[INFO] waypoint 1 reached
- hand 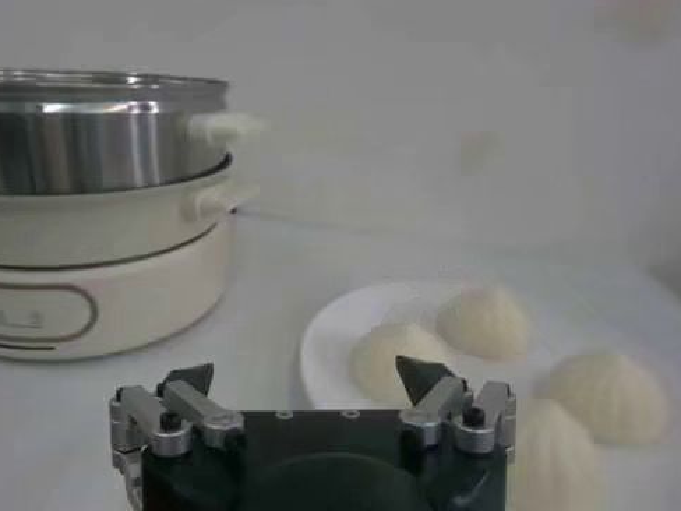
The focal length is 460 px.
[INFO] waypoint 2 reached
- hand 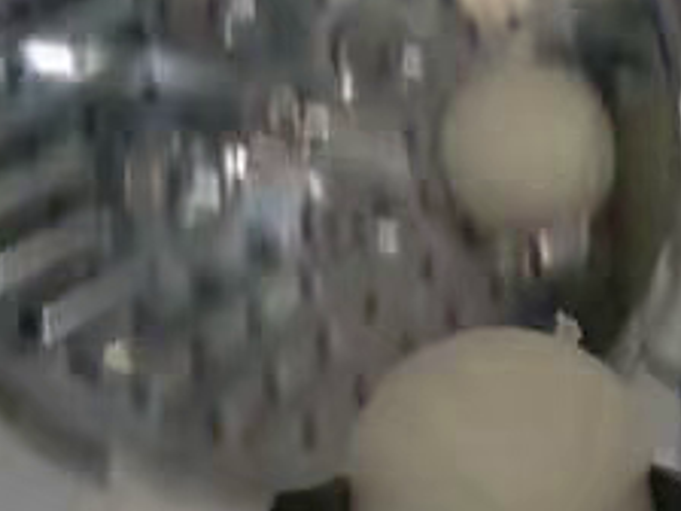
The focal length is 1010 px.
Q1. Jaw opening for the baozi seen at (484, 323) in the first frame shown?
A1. 86 mm

